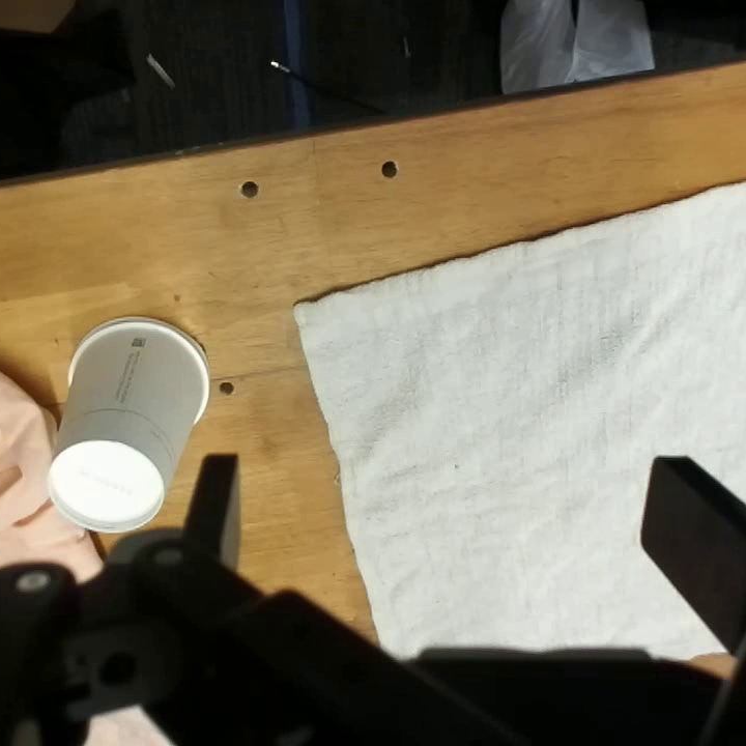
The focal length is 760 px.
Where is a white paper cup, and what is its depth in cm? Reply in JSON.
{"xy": [136, 405], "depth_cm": 40.9}
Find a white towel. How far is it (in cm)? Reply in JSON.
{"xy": [679, 330], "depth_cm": 48.2}
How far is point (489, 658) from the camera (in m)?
0.098
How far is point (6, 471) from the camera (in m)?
0.498
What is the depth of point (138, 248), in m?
0.454
